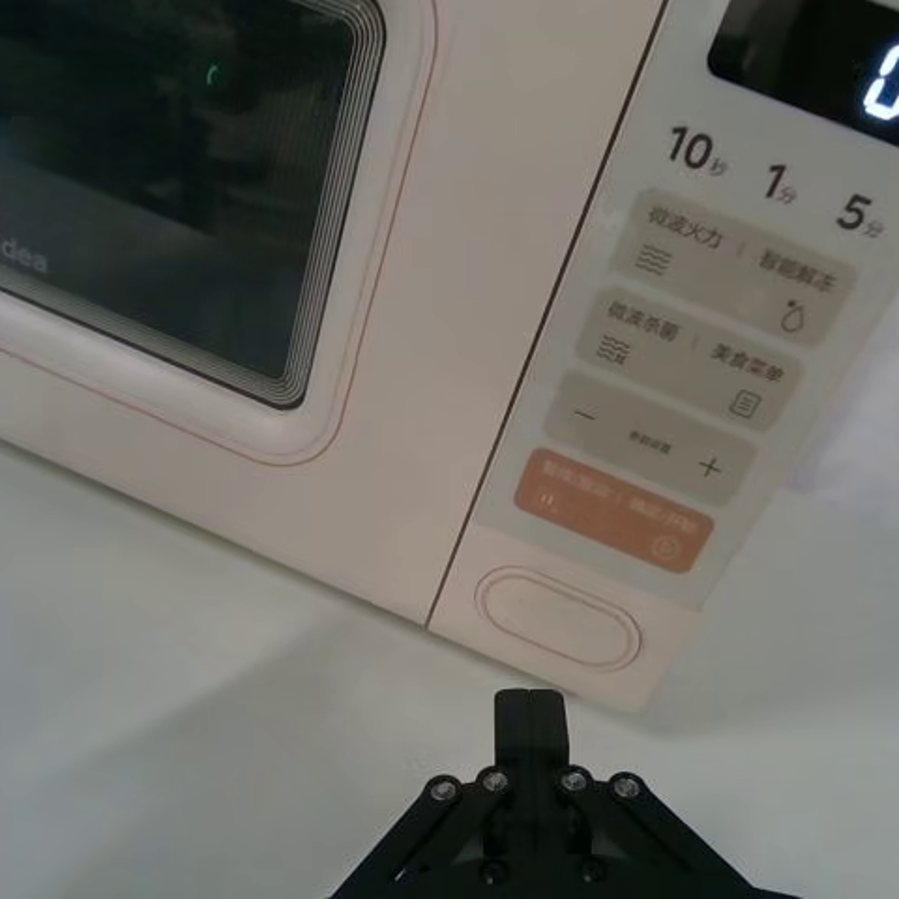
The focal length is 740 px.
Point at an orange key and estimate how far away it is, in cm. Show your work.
Pixel: (615, 514)
Endpoints: (522, 474), (698, 548)
Size in the image = √((698 - 522)² + (548 - 474)²) = 191 px
Real size ≈ 5.9 cm
Depth = focal length × real size / size in the image = 740 × 5.9 / 191 = 22.9 cm
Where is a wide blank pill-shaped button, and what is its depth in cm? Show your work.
Pixel: (559, 617)
Endpoints: (480, 585), (636, 654)
Size in the image = √((636 - 480)² + (654 - 585)²) = 171 px
Real size ≈ 5.8 cm
Depth = focal length × real size / size in the image = 740 × 5.8 / 171 = 25.1 cm
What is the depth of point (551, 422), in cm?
21.9
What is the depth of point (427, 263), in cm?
20.8
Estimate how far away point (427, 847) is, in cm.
12.6
